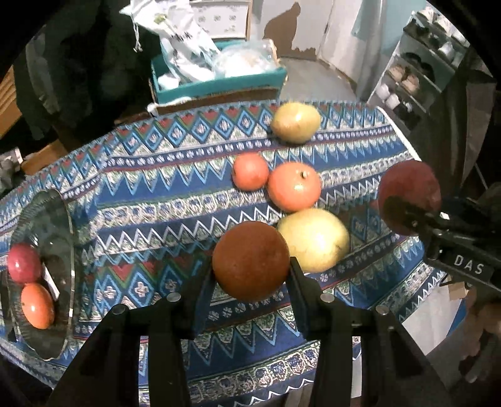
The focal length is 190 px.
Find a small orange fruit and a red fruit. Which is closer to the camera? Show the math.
Small orange fruit: at (251, 171), depth ≈ 21.5 cm
Red fruit: at (411, 180), depth ≈ 11.2 cm
Compare the depths: 11.2 < 21.5
Closer to the camera: red fruit
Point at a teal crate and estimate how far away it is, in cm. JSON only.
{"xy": [274, 79], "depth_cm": 42.9}
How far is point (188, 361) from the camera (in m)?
0.139
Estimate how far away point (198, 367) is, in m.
0.138
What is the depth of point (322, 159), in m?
0.286
